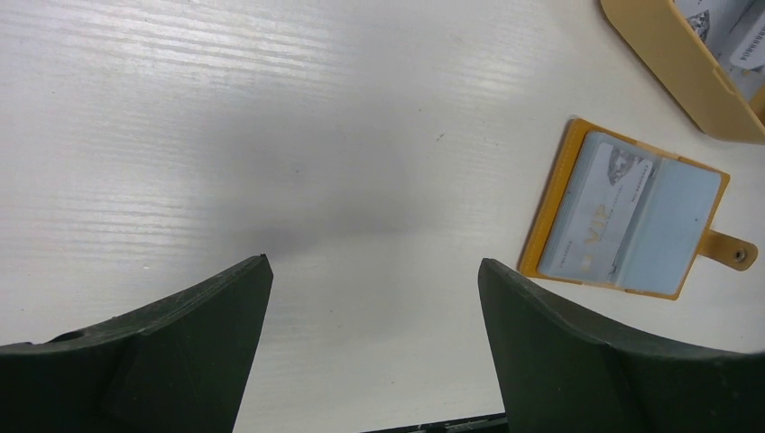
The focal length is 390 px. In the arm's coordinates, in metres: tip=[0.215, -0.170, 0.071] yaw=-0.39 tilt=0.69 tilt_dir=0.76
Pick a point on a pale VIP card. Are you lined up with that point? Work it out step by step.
Pale VIP card: pixel (595, 217)
Where the gripper would land if it went straight down: (340, 220)
Offset right in the image ~ 0.165 m
Offset up in the image ~ -0.010 m
Image right, in the arm's axes = (cos(yaw), sin(yaw)) = (cos(-0.39), sin(-0.39)) = (0.925, -0.380)
Image up, in the arm's axes = (-sin(yaw), cos(yaw)) = (0.380, 0.925)
Move = offset right * image right + offset up * image up = 0.165 * (0.925, -0.380) + (-0.010) * (0.380, 0.925) = (0.149, -0.072) m
Goal = tip + move = (0.215, -0.170) + (0.149, -0.072) = (0.364, -0.242) m
Distance to move = sqrt(0.149**2 + (-0.072)**2) = 0.165 m
Lined up (within 0.02 m)? 0.165 >= 0.02, so no
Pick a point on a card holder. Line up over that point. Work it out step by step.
Card holder: pixel (631, 221)
Where the gripper would land if it went straight down: (340, 220)
Offset right in the image ~ 0.198 m
Offset up in the image ~ -0.016 m
Image right, in the arm's axes = (cos(yaw), sin(yaw)) = (cos(-0.39), sin(-0.39)) = (0.925, -0.380)
Image up, in the arm's axes = (-sin(yaw), cos(yaw)) = (0.380, 0.925)
Move = offset right * image right + offset up * image up = 0.198 * (0.925, -0.380) + (-0.016) * (0.380, 0.925) = (0.177, -0.090) m
Goal = tip + move = (0.215, -0.170) + (0.177, -0.090) = (0.392, -0.260) m
Distance to move = sqrt(0.177**2 + (-0.090)**2) = 0.199 m
Lined up before the move (within 0.02 m)? 0.199 >= 0.02, so no
